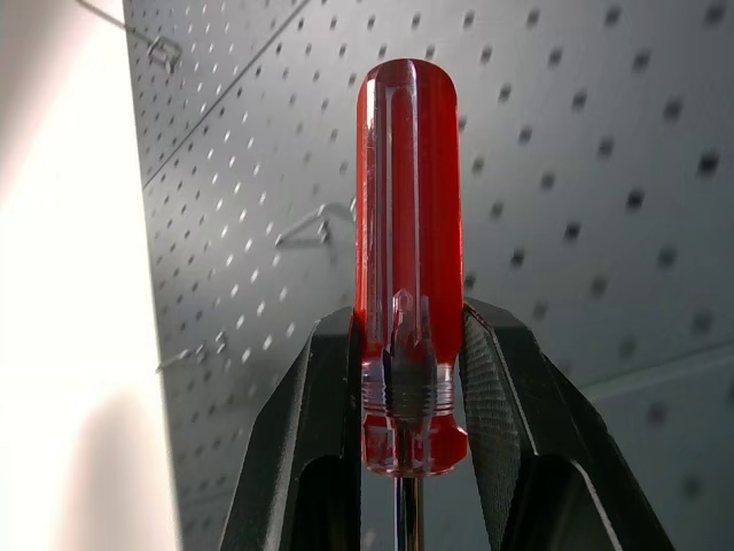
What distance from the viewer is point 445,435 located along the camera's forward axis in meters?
0.09

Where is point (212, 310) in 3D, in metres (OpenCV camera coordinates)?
(-0.110, 0.023, 0.324)

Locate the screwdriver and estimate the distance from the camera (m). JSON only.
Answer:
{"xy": [411, 264], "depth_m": 0.094}

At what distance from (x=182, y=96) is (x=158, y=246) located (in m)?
0.13

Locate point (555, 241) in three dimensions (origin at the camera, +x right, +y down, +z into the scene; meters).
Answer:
(0.072, -0.014, 0.173)

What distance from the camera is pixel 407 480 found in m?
0.10

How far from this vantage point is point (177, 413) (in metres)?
0.34

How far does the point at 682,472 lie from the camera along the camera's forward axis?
0.14 m

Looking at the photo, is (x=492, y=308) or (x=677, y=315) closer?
(x=492, y=308)

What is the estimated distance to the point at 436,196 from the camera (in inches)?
3.82

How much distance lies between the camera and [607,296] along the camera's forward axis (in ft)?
0.52

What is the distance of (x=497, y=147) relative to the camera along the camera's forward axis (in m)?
0.20

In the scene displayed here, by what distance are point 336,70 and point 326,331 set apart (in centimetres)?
22.5

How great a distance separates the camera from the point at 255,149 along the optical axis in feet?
1.02

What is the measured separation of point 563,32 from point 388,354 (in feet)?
0.54

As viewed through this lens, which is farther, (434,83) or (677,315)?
(677,315)

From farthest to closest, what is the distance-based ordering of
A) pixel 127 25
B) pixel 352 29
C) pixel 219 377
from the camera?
pixel 127 25, pixel 219 377, pixel 352 29
